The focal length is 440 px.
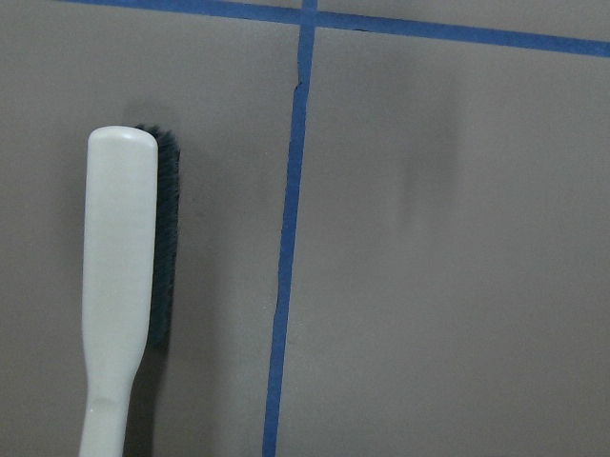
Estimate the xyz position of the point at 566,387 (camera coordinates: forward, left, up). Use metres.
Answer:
(0.326, -0.193, -0.119)

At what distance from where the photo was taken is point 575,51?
297mm

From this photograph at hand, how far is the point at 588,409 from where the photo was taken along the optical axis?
328 millimetres

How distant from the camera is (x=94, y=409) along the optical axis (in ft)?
0.890

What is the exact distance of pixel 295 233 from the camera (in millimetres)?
309

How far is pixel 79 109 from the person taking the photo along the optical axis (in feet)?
0.978

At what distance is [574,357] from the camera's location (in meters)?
0.323

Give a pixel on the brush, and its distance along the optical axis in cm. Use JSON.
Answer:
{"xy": [120, 276], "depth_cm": 26.8}

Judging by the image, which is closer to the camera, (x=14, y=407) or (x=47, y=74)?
(x=47, y=74)

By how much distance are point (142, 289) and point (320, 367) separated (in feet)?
0.449

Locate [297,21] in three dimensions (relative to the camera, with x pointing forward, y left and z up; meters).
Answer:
(0.293, 0.006, 0.137)

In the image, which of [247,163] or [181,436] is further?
[181,436]

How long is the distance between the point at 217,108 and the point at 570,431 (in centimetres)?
35.0

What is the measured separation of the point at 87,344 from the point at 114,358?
0.77 inches

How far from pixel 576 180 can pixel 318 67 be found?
0.196m

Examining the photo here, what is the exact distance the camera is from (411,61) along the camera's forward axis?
0.972ft

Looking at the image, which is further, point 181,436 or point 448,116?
point 181,436

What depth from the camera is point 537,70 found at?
0.298 meters
